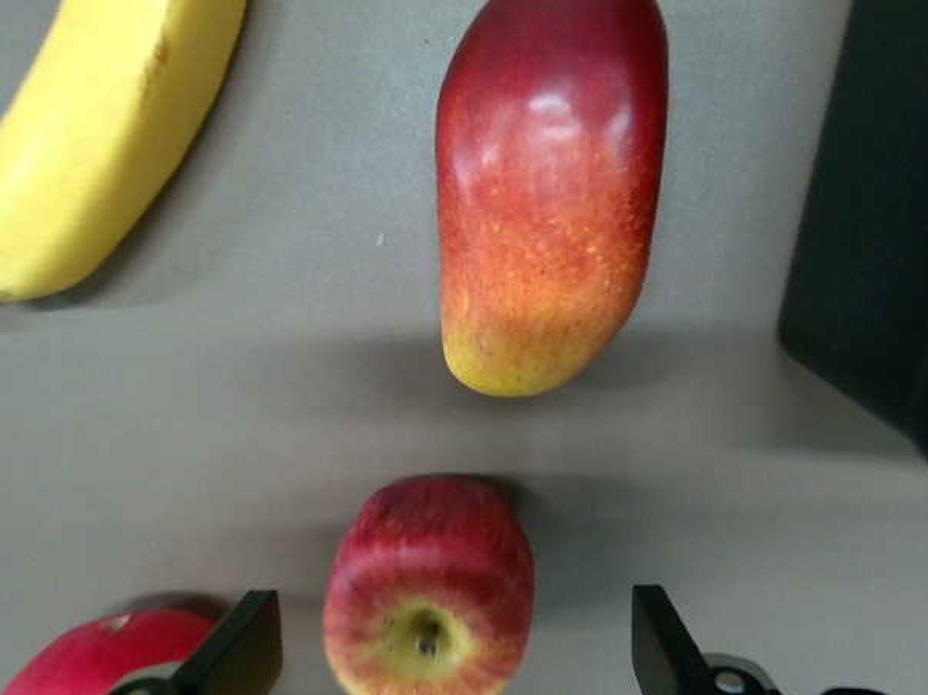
- Relative to the red pomegranate, tell me if the apple is right or left in the image.
a. left
b. right
- b.
- Would the gripper's fingertips be short of the red pomegranate after a 4 cm push forward?
a. Yes
b. No
- b.
